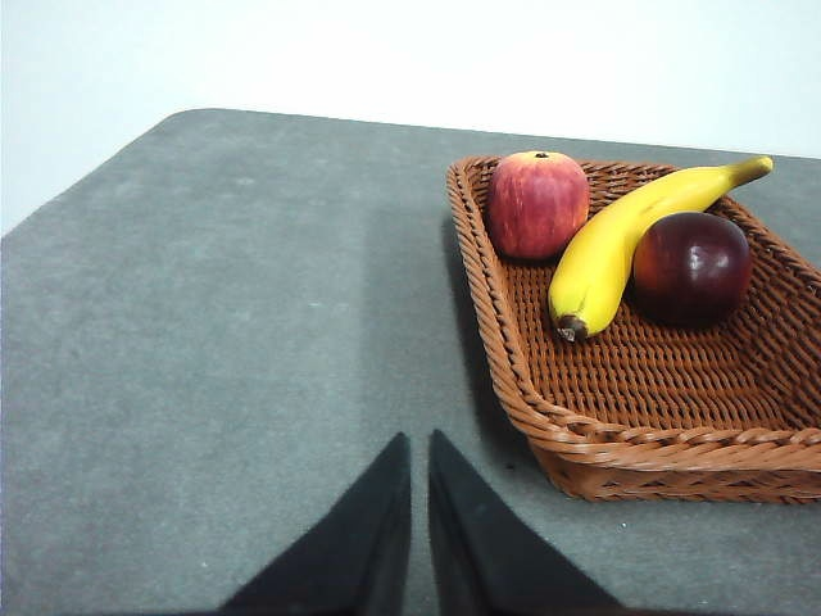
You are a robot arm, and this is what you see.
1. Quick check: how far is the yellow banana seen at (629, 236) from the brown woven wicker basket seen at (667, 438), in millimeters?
185 mm
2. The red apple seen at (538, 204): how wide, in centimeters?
6.7 cm
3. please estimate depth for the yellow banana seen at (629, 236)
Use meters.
0.362 m
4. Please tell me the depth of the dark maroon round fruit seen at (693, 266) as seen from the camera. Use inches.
12.8 in
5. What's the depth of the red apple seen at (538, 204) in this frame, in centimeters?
37.2 cm
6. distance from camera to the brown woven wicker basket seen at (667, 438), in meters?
0.206 m
